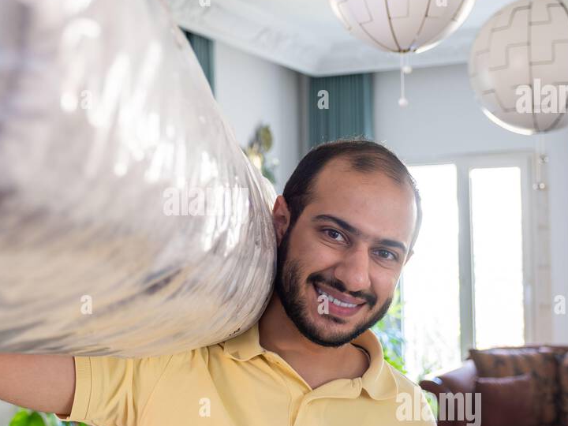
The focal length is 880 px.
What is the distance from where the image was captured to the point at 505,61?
2961mm

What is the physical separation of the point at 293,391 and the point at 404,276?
6.34 metres

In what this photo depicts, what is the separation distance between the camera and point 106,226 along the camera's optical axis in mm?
232

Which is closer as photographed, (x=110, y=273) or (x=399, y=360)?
(x=110, y=273)

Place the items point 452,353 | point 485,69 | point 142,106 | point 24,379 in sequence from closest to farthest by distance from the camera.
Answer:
point 142,106 < point 24,379 < point 485,69 < point 452,353

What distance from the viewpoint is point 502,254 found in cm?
734

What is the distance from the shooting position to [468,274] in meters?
7.39

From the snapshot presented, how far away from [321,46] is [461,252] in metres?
2.07

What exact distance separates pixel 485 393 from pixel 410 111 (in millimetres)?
2810

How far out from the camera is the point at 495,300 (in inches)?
289

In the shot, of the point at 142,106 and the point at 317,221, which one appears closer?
the point at 142,106

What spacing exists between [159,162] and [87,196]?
0.12ft

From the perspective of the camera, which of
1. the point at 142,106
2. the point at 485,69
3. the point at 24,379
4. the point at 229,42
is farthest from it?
the point at 229,42

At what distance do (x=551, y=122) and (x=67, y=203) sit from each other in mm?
3079

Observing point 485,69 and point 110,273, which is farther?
point 485,69

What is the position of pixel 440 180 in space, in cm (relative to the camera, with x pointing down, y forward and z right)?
(-27, 760, 132)

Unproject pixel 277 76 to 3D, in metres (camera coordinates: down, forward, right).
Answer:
(-1.13, 7.35, -0.06)

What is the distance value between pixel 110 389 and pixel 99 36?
0.81m

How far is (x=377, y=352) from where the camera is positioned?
119cm

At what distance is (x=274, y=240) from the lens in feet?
1.93

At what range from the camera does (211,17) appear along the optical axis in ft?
19.4

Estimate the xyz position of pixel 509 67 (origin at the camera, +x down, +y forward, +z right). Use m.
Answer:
(-0.47, 2.96, 0.73)

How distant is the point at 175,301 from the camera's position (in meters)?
0.34
